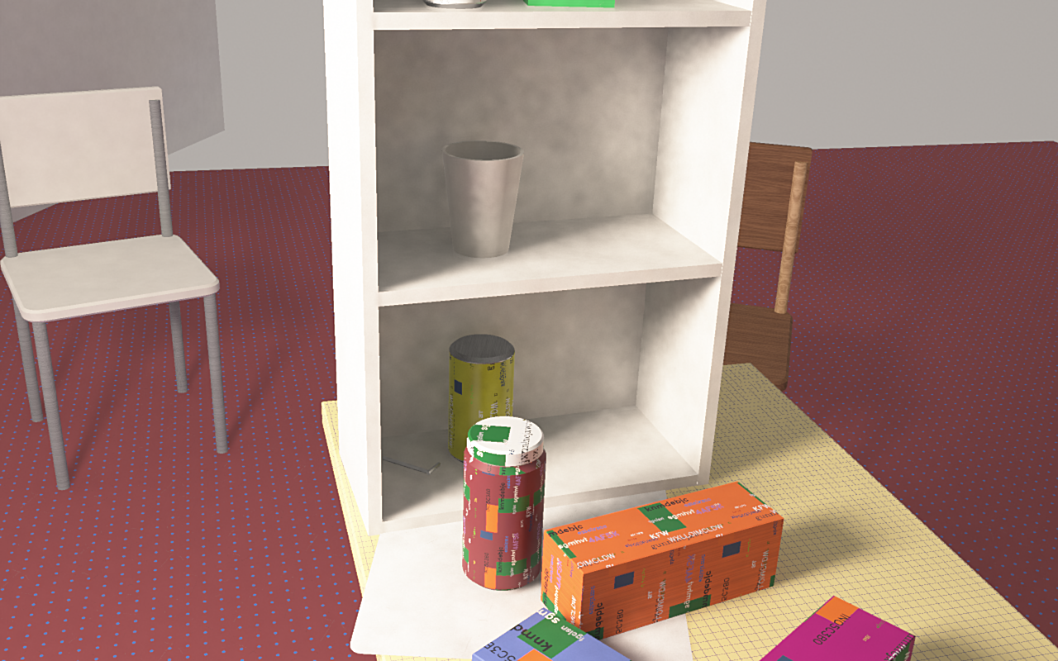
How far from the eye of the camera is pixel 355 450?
3.458 ft

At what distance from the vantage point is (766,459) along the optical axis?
1183 millimetres

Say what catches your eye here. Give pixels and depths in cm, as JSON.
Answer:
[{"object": "box", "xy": [660, 559], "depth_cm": 89.5}, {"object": "jar", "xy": [503, 502], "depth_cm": 91.1}]

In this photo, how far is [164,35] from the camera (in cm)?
523.2

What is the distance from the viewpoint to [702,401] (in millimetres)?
1098

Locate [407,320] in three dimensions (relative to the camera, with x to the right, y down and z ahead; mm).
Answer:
(-125, -11, 1125)

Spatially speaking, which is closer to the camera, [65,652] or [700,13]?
[700,13]

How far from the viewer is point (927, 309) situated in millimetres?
3882

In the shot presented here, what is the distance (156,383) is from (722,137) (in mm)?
2471

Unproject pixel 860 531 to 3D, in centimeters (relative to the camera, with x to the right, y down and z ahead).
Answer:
(32.1, 19.5, 106.2)

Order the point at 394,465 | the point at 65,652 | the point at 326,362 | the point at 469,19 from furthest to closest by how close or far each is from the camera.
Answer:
the point at 326,362 → the point at 65,652 → the point at 394,465 → the point at 469,19

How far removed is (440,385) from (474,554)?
267 millimetres

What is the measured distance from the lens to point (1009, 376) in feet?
11.120

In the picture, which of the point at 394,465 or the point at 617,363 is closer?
the point at 394,465

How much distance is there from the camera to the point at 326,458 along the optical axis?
2.778 m

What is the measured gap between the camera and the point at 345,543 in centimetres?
244.1

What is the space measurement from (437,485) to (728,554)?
1.000 ft

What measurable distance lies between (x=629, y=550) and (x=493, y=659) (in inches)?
5.64
